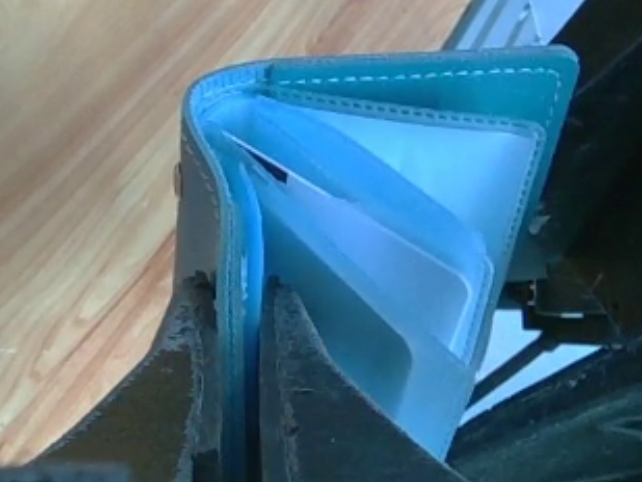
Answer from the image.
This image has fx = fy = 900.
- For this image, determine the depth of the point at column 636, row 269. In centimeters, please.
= 20.5
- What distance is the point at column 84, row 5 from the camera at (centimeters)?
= 29.9
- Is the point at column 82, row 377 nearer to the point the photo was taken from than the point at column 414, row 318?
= no
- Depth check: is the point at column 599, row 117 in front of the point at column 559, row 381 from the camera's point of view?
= no
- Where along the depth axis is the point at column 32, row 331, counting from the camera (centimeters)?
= 27.6
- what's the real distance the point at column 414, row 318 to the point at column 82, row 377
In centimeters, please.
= 18.5
